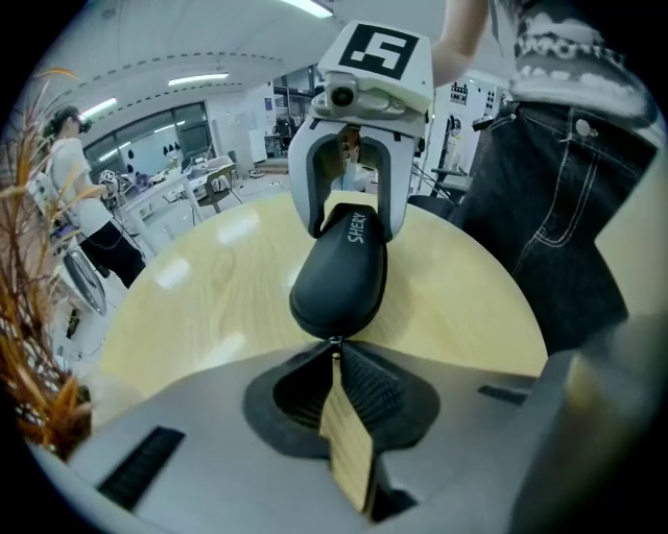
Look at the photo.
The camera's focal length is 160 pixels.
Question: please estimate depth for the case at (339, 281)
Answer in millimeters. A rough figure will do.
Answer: 93 mm

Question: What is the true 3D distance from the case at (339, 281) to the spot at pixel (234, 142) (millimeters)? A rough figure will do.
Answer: 5381 mm

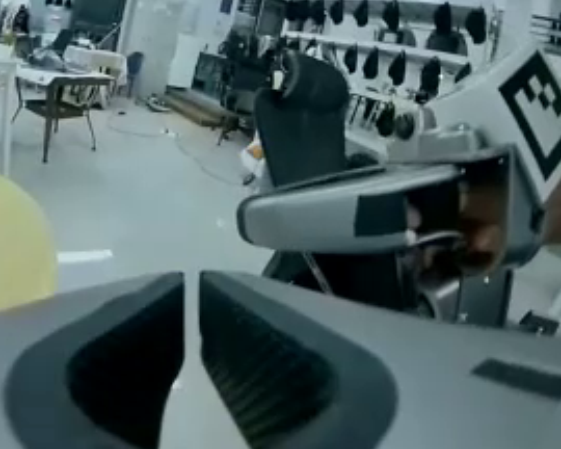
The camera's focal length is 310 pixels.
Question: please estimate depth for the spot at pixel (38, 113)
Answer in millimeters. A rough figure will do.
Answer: 1695 mm

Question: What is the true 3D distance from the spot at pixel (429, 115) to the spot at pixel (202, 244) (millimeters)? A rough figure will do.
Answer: 1726 mm

